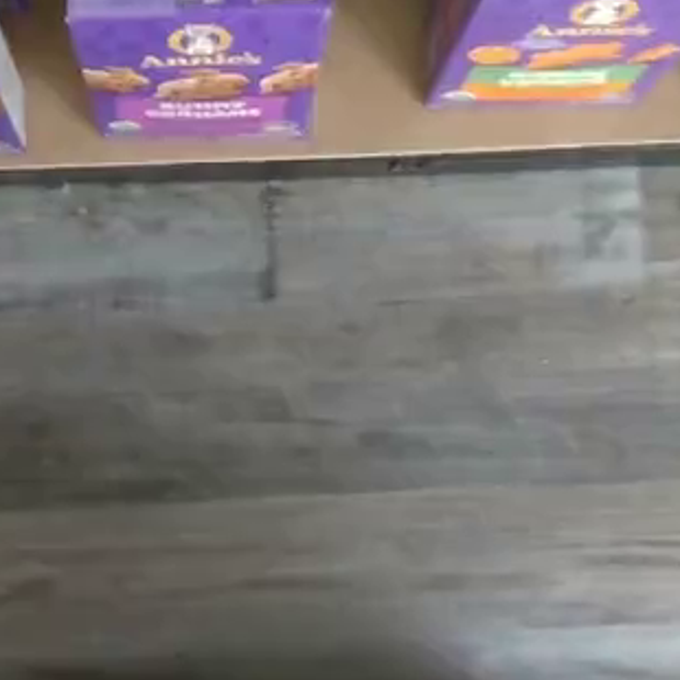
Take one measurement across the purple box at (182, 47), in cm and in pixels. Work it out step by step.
Actual span ≈ 13.7 cm
Edge pixels: (75, 47), (323, 47)
Span in pixels = 323 − 75 = 248 px
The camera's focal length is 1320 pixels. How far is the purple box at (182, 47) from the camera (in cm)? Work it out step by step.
Distance from the camera = focal length × actual span ÷ span in pixels = 1320 × 13.7 ÷ 248 = 72.9 cm
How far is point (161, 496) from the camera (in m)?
0.949
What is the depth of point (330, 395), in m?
0.950
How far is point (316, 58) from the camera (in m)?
0.753
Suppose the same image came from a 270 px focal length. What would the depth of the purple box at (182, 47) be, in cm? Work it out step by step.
Distance from the camera = focal length × actual span ÷ span in pixels = 270 × 13.7 ÷ 248 = 14.9 cm
